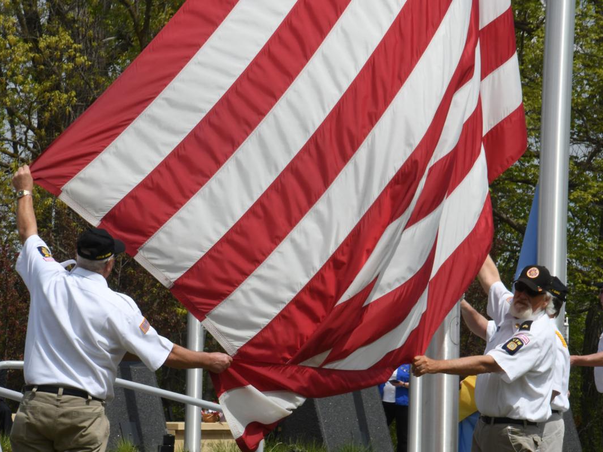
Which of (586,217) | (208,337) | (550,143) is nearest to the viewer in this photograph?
(550,143)

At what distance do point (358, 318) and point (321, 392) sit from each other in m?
0.45

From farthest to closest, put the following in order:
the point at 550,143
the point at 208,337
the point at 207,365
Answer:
the point at 208,337 > the point at 550,143 > the point at 207,365

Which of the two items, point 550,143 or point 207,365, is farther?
point 550,143

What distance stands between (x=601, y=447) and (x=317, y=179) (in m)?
40.6

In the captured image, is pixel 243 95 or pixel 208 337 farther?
pixel 208 337

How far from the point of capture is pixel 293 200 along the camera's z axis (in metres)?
11.0

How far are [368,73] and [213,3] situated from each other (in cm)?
98

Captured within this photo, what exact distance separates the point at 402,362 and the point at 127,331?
1.74 metres

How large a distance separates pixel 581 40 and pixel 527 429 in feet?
110

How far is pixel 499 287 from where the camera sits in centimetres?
1407

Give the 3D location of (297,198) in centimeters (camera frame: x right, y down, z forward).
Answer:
(-2, -15, 1106)

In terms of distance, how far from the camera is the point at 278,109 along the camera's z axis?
11109mm

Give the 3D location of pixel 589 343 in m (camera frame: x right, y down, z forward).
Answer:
(6.21, 2.53, 44.90)

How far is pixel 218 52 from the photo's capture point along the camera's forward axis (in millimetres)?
11022

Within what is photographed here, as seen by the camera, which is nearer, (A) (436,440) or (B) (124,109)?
(B) (124,109)

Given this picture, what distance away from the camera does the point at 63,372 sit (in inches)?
422

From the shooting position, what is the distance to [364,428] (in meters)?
28.8

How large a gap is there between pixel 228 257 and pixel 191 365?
0.67 meters

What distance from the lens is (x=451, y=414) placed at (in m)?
13.5

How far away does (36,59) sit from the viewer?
124 feet

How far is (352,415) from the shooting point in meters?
28.5

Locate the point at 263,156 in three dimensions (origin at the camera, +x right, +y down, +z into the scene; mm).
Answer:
(-203, -366, 10992)
